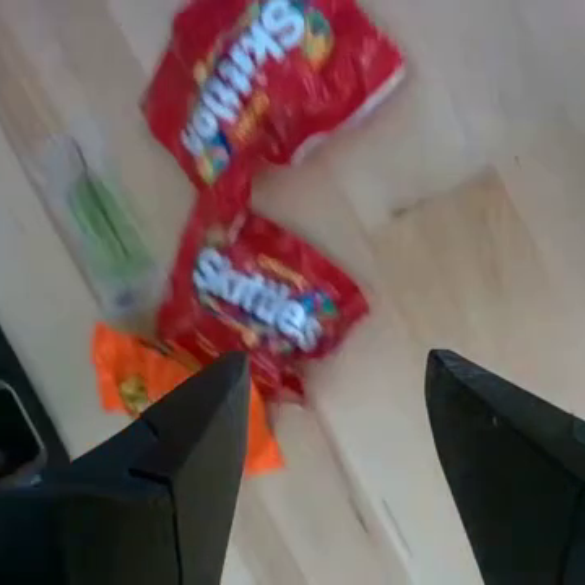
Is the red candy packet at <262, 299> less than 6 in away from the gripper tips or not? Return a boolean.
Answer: true
